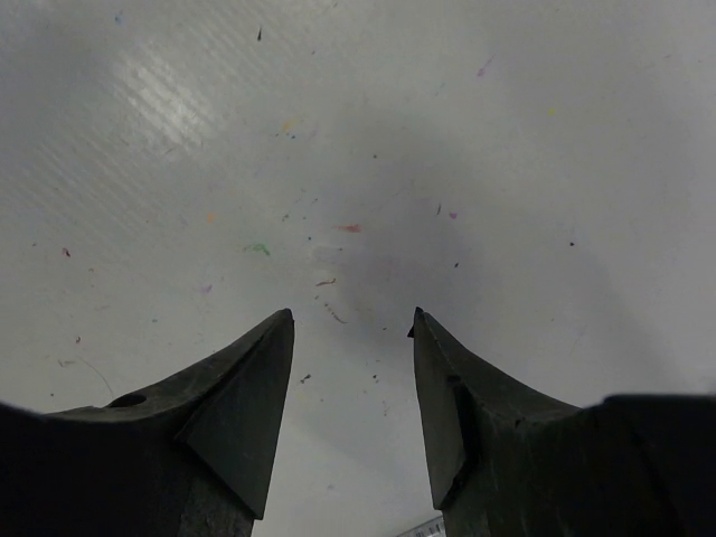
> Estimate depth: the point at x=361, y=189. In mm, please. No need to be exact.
176 mm
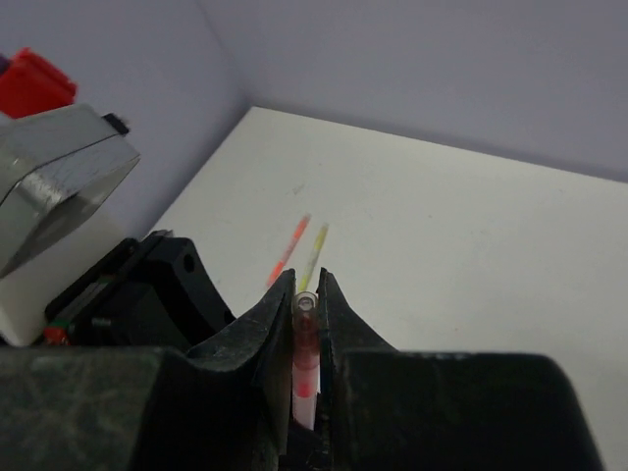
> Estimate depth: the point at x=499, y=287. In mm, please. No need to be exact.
514 mm
